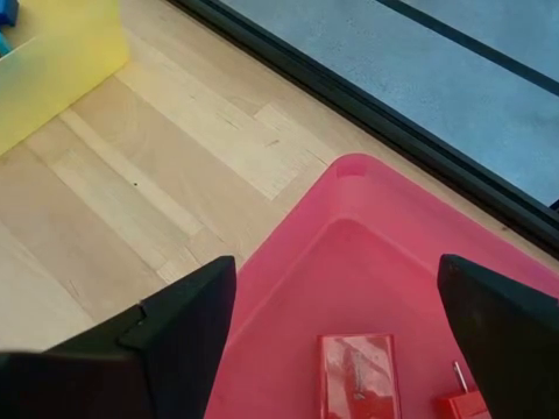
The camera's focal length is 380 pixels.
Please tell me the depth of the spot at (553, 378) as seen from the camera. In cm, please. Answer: Close to 6.1 cm.
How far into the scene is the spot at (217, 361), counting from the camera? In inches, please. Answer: It's roughly 3.7 in from the lens.
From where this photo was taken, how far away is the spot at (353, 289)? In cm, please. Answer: Depth: 25.7 cm.
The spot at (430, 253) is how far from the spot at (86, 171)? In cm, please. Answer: 26.6 cm or so.
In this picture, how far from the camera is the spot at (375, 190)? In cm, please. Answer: About 24.3 cm.
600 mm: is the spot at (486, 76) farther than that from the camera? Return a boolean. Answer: True
